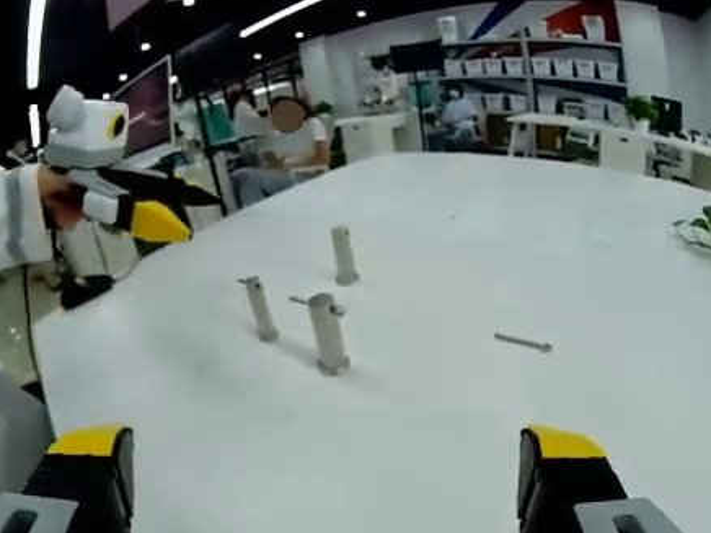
Determine whether the back pin at [343, 255] or the loose cotter pin at [525, 343] is closer to the camera.
Options: the back pin | the loose cotter pin
=> the loose cotter pin
The spot at [186, 510] vs the spot at [364, 282], which is nearer the lens?
Options: the spot at [364, 282] | the spot at [186, 510]
=> the spot at [186, 510]
Give me the range from the camera to the spot at [260, 18].
Options: 275.9 cm | 403.4 cm
=> 403.4 cm
Say which is nearer to the lens: the spot at [234, 378] or the spot at [299, 277].
Options: the spot at [299, 277] | the spot at [234, 378]
=> the spot at [234, 378]
What's the as-the-crow-flies distance from the spot at [278, 452] to the back pin at [343, 255]?
Options: 15.5 cm | 10.6 cm | 7.2 cm | 22.9 cm
=> 22.9 cm
Based on this photo, what's the distance between the spot at [260, 18] and the loose cotter pin at [525, 343]?
Options: 553.1 cm | 864.1 cm | 354.1 cm | 226.6 cm
=> 553.1 cm
